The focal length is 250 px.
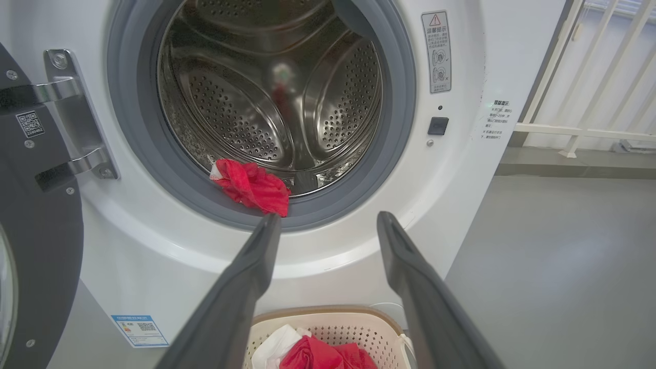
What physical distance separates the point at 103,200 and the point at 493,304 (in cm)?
84.2

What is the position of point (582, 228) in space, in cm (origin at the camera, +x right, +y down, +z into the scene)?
(101.0, 11.8, 94.8)

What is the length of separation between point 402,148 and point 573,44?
1.463 meters

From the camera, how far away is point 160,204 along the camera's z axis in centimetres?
32.6

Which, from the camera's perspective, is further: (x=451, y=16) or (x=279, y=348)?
(x=279, y=348)

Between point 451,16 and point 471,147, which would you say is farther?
point 471,147

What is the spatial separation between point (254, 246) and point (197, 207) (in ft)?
0.954

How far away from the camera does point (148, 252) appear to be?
0.343 metres

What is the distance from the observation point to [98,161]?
272 millimetres

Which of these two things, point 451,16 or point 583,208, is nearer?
point 451,16

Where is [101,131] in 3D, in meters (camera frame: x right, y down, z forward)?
(-0.252, -0.074, 0.264)

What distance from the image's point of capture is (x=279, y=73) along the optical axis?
0.563 meters

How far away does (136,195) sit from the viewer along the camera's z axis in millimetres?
315

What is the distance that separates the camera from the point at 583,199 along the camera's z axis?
3.773ft

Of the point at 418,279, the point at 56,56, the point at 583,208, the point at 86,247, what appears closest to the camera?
the point at 418,279

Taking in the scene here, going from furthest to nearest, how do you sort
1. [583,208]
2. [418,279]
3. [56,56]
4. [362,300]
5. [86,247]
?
1. [583,208]
2. [362,300]
3. [86,247]
4. [56,56]
5. [418,279]

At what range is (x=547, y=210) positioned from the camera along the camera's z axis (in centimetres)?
104.9

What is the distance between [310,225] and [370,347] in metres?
0.295

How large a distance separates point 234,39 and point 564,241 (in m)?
1.223

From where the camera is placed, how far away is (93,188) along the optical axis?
0.294 metres

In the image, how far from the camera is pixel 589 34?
1058mm

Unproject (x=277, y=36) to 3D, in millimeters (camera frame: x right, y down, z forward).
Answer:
(-110, -344, 518)

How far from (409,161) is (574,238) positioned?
1008 mm
